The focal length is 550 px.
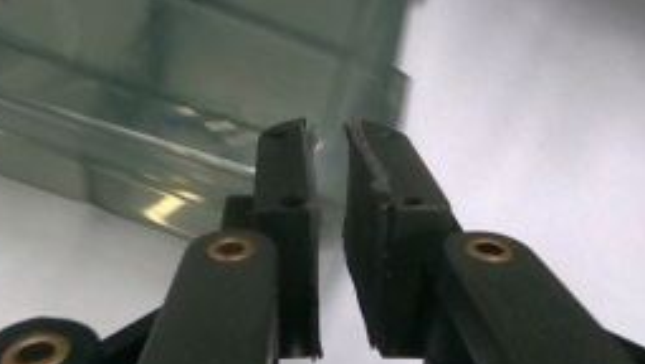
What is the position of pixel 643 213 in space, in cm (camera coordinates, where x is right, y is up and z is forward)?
(12.3, -1.2, 21.6)

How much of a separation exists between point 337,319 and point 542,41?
16.5 cm

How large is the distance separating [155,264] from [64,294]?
0.03 meters

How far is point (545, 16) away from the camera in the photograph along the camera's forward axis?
0.26 meters

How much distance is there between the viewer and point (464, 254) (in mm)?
77

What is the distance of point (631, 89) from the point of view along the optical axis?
0.25m

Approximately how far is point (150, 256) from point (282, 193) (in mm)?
79

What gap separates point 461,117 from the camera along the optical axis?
8.40 inches

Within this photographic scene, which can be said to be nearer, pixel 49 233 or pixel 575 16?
pixel 49 233

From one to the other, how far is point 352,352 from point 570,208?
10.5 cm

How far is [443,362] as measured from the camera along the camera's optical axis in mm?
81

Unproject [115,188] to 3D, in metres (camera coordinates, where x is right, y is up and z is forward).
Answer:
(-0.056, -0.002, 0.145)

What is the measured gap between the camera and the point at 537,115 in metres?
0.23

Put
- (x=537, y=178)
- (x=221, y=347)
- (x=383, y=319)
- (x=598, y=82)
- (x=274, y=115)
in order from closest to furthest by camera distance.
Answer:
(x=221, y=347)
(x=383, y=319)
(x=274, y=115)
(x=537, y=178)
(x=598, y=82)

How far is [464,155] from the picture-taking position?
0.20m

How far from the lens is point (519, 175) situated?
20.7 cm

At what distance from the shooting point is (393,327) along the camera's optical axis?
8.8cm

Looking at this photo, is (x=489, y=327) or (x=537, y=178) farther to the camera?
(x=537, y=178)

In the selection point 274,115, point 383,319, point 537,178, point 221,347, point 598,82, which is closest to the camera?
point 221,347

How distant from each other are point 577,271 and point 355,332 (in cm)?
8.7

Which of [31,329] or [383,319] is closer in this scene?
[31,329]

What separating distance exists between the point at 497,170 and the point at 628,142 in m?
0.07

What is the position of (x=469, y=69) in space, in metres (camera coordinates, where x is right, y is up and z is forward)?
(0.059, 0.045, 0.228)
